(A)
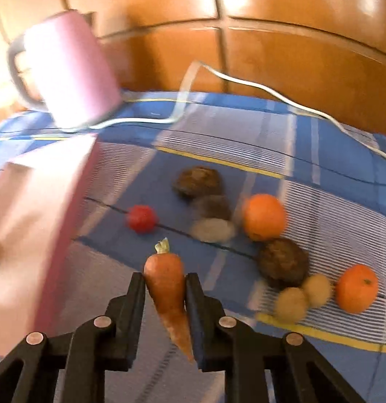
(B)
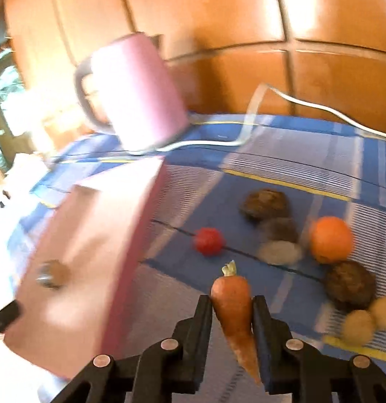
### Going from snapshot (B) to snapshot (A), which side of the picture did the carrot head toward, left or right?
left

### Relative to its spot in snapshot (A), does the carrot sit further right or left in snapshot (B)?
right

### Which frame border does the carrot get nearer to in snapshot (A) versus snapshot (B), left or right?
left

